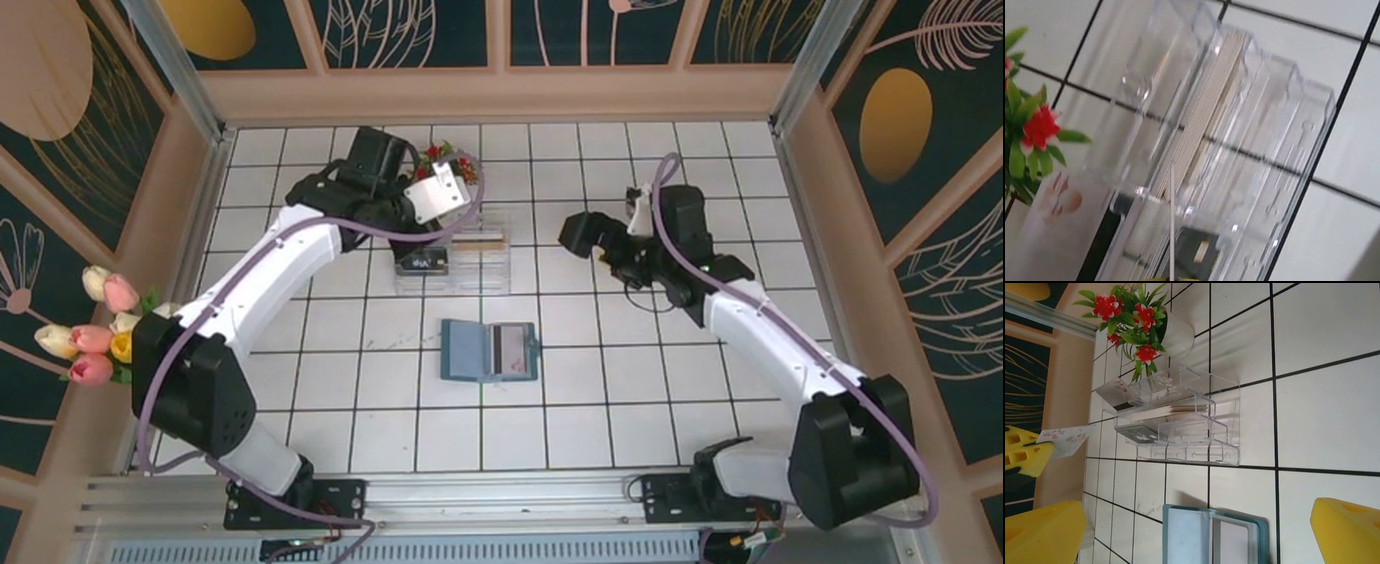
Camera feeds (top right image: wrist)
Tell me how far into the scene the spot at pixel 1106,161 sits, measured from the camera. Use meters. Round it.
0.30 m
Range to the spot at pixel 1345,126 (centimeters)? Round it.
27 cm
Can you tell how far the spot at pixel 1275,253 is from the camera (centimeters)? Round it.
26 cm
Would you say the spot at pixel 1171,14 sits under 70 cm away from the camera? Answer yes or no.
Yes
